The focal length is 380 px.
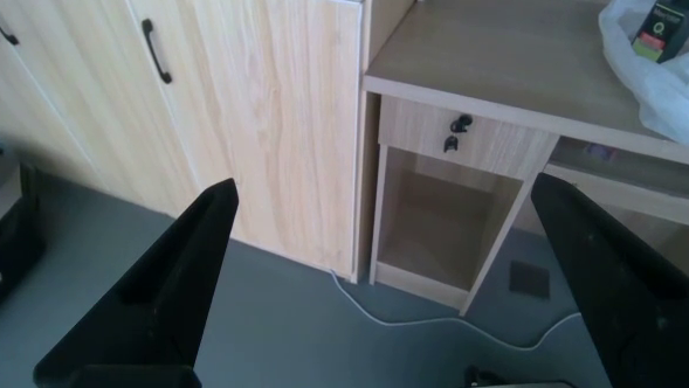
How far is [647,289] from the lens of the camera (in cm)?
8.1

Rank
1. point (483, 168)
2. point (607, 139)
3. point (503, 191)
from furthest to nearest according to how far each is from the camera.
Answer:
point (503, 191) > point (483, 168) > point (607, 139)

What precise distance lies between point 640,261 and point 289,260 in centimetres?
104.4

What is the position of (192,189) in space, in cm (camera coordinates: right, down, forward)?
(-38.2, -0.9, 97.6)

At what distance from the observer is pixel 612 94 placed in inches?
22.43

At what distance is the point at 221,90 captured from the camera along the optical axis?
713 mm

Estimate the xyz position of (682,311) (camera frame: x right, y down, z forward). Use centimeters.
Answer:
(6.6, 2.3, 7.5)

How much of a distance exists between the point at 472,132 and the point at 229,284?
75.2cm

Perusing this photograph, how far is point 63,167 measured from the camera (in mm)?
1142

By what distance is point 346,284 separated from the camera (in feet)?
3.436

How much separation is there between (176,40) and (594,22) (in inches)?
29.55

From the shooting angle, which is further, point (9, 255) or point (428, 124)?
point (9, 255)

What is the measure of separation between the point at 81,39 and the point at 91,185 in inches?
21.60

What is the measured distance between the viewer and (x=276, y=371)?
90.4 cm

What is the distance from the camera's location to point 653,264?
0.087 metres

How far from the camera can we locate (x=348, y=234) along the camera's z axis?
0.875 metres

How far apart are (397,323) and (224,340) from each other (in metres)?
0.435

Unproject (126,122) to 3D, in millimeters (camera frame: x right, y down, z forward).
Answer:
(-489, -161, 878)

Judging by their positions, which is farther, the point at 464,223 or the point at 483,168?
the point at 464,223

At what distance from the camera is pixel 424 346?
94.6 centimetres

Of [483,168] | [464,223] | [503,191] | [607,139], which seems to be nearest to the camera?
[607,139]

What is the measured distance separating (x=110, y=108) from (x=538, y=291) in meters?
1.153
